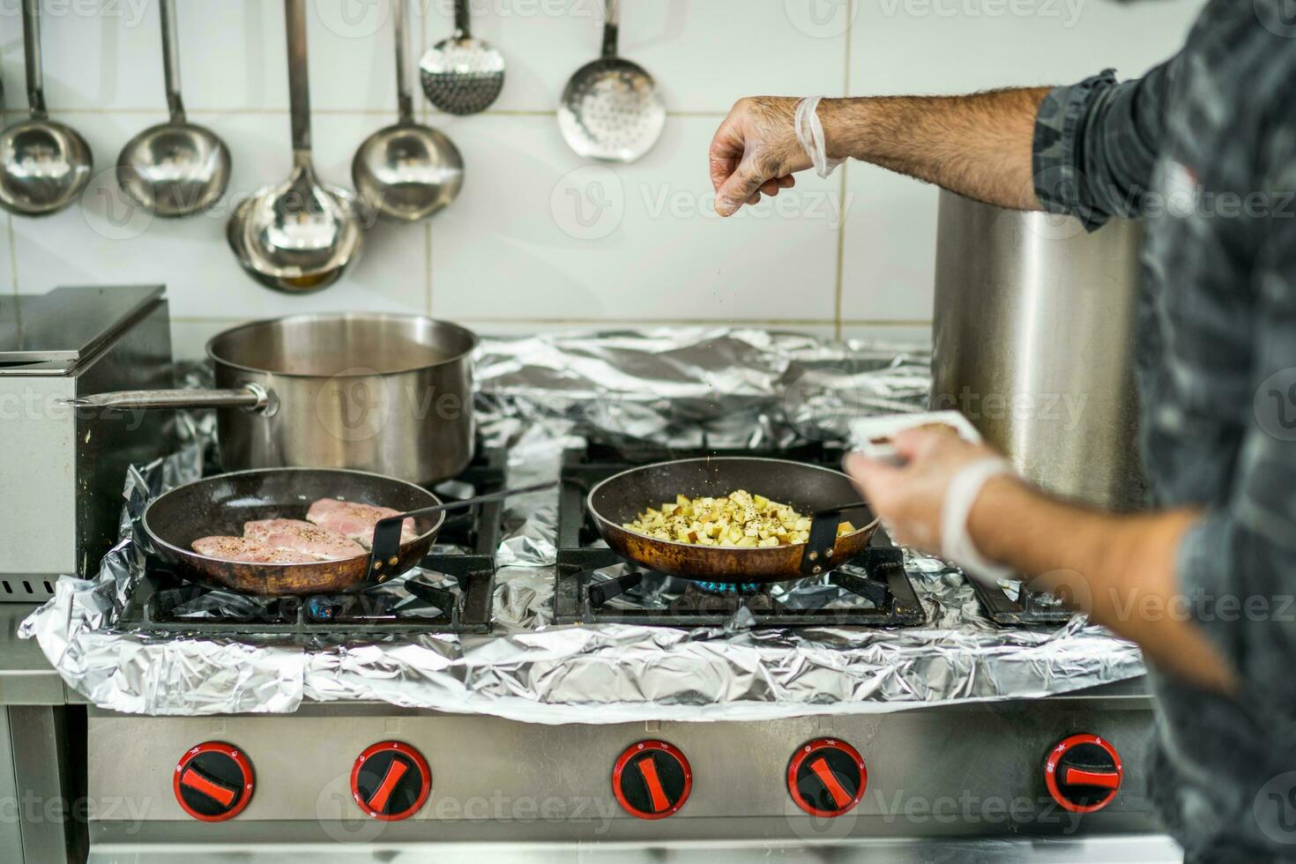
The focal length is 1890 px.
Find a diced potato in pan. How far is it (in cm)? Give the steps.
Pixel: (727, 521)
Edges: (623, 524), (854, 526)
Size in the image = √((854 − 623)² + (526 − 524)²) = 231 px
Real size ≈ 21.6 cm
Distance = focal length × real size / size in the image = 1890 × 21.6 / 231 = 176.7 cm
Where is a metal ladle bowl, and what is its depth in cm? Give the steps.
Pixel: (297, 232)
Edges: (234, 249), (361, 215)
Size in the image = √((361 − 234)² + (249 − 215)²) = 131 px
Real size ≈ 14.7 cm
Distance = focal length × real size / size in the image = 1890 × 14.7 / 131 = 212.1 cm
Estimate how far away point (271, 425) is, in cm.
186.3
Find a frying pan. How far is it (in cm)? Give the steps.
Pixel: (276, 504)
Edges: (144, 530), (444, 517)
Size in the image = √((444 − 144)² + (530 − 517)²) = 300 px
Real size ≈ 28.9 cm
Distance = focal length × real size / size in the image = 1890 × 28.9 / 300 = 182.1 cm
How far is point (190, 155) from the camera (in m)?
2.10
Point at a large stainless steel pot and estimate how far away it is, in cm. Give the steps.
Pixel: (336, 395)
Edges: (79, 399), (468, 395)
Size in the image = √((468 − 79)² + (399 − 395)²) = 389 px
Real size ≈ 38.6 cm
Distance = focal length × real size / size in the image = 1890 × 38.6 / 389 = 187.5 cm
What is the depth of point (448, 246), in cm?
218.0
